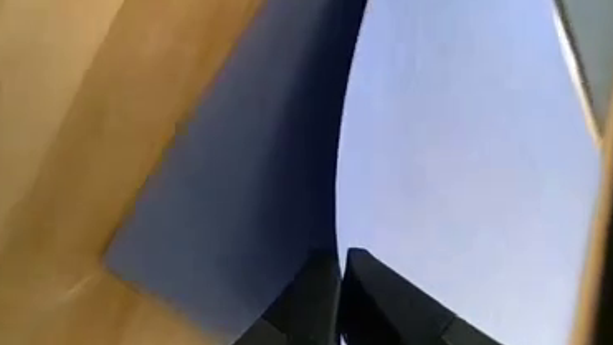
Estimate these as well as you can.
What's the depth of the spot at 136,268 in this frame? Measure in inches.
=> 3.9 in
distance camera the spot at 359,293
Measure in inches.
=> 3.4 in
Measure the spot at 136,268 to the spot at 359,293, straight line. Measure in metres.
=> 0.043 m
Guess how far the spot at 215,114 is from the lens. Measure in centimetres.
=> 11.2 cm
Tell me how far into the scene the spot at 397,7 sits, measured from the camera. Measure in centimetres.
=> 16.5 cm
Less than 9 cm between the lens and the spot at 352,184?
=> no
